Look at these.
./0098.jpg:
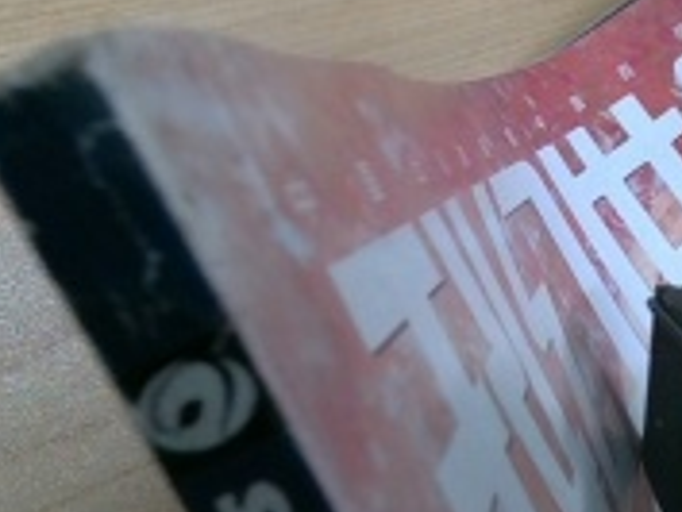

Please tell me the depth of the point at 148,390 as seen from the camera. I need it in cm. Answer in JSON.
{"estimate_cm": 4.0}
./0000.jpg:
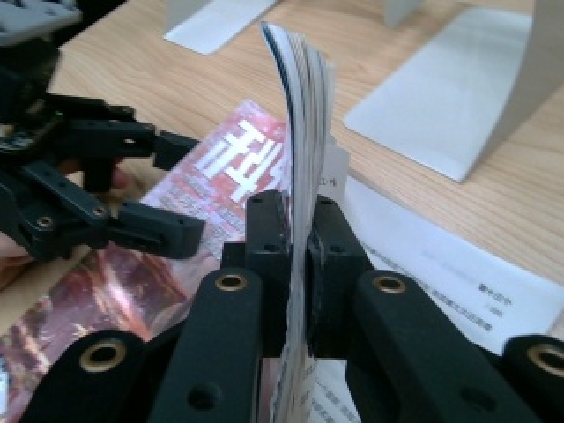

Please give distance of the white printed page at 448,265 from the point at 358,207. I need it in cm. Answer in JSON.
{"estimate_cm": 5.2}
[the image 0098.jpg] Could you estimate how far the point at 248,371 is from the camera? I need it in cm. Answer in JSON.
{"estimate_cm": 3.9}
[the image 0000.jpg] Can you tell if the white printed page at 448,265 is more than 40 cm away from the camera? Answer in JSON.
{"estimate": false}
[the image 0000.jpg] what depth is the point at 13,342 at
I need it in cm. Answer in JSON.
{"estimate_cm": 19.7}
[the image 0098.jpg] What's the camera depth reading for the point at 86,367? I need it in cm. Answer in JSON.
{"estimate_cm": 11.0}
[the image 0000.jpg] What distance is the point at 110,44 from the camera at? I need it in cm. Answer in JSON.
{"estimate_cm": 42.0}
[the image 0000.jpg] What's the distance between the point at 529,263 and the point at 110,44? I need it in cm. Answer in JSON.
{"estimate_cm": 44.4}
